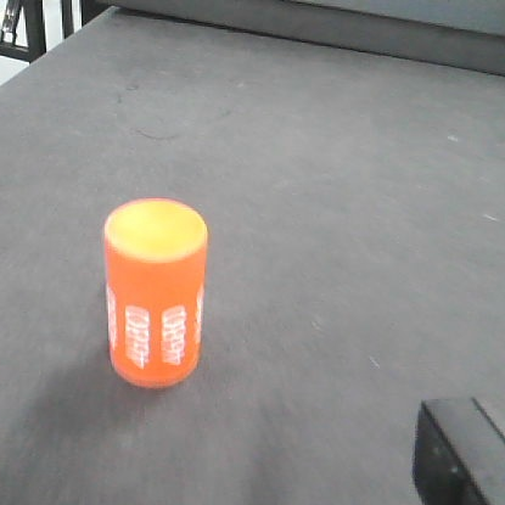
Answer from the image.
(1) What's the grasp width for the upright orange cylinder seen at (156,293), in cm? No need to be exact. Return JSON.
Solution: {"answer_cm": 4}
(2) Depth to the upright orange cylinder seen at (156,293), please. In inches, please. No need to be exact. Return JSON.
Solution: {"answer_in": 10}
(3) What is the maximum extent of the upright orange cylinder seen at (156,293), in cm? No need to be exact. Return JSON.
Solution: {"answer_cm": 9}
